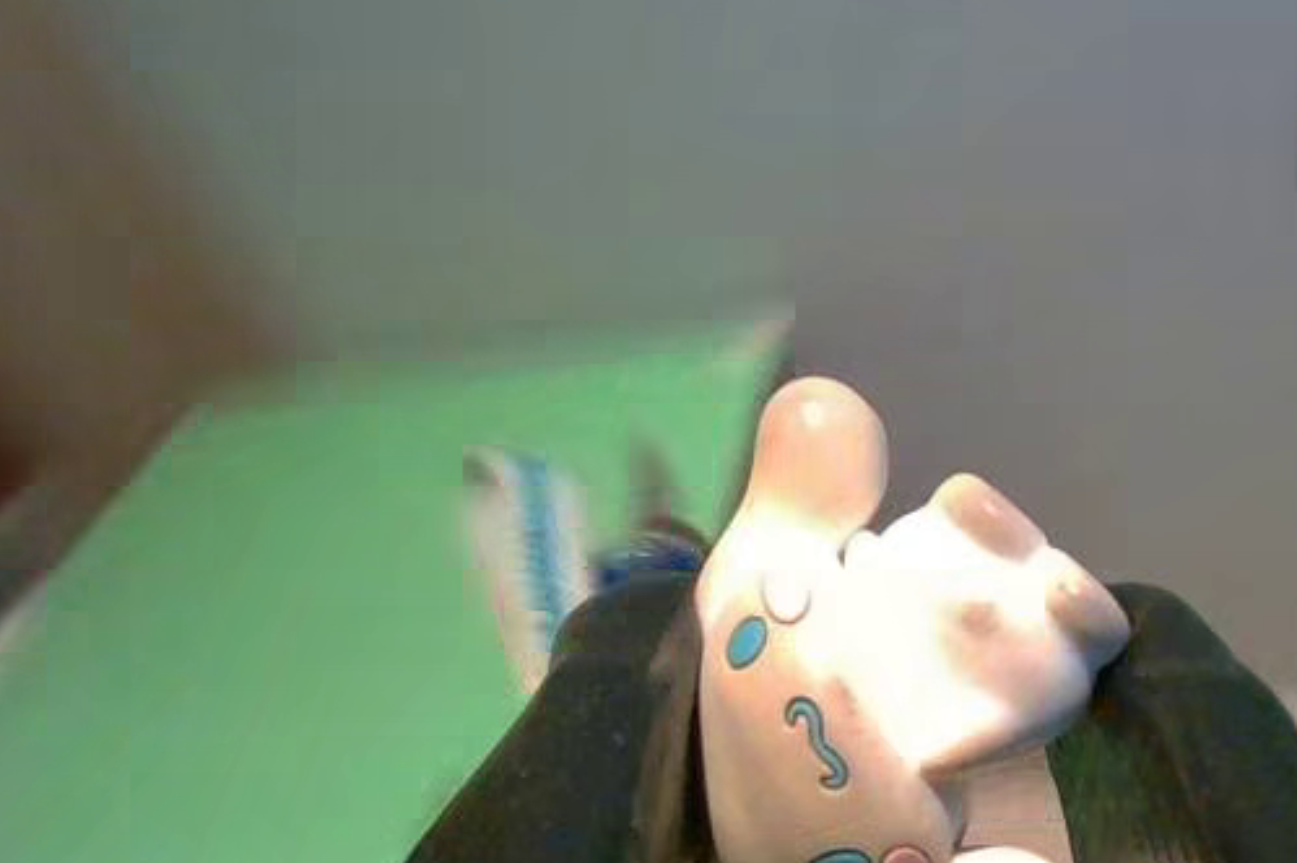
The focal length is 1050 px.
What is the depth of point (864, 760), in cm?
7.2
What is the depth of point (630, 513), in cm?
51.6
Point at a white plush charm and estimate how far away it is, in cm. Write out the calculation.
Pixel: (913, 656)
Edge pixels: (701, 681), (1074, 709)
Span in the image = √((1074 - 701)² + (709 - 681)²) = 374 px
Real span ≈ 2.8 cm
Distance = focal length · real span / span in the image = 1050 · 2.8 / 374 = 7.9 cm
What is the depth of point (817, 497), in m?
0.087
